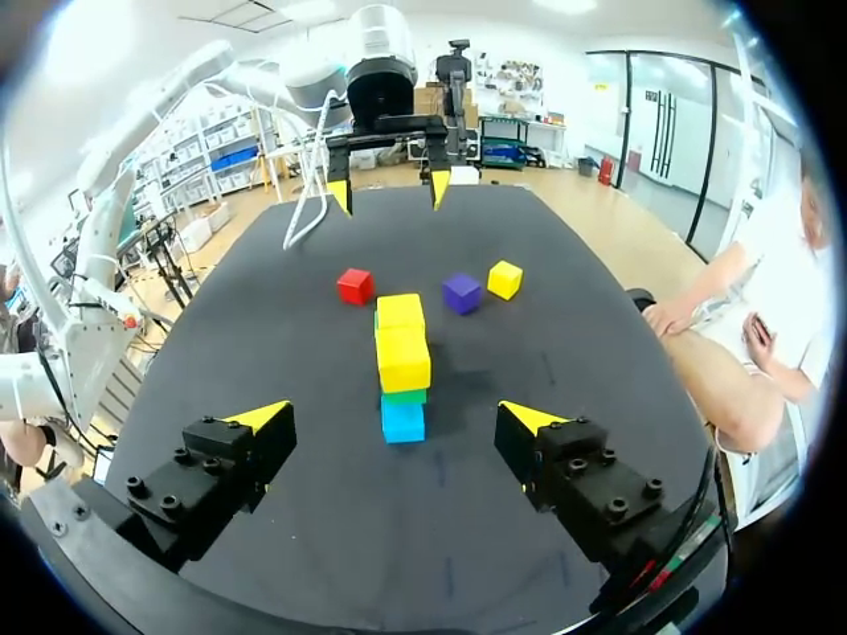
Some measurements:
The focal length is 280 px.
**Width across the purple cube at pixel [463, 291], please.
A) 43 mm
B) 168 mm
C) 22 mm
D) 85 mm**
A

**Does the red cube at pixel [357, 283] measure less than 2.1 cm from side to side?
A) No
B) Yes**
A

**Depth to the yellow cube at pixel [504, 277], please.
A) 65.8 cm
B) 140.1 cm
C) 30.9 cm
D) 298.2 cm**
C

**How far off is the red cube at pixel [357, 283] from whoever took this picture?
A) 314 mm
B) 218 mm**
A

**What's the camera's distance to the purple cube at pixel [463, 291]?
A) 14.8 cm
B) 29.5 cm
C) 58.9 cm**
B

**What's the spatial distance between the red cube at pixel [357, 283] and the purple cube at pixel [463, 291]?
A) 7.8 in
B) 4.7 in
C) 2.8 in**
B

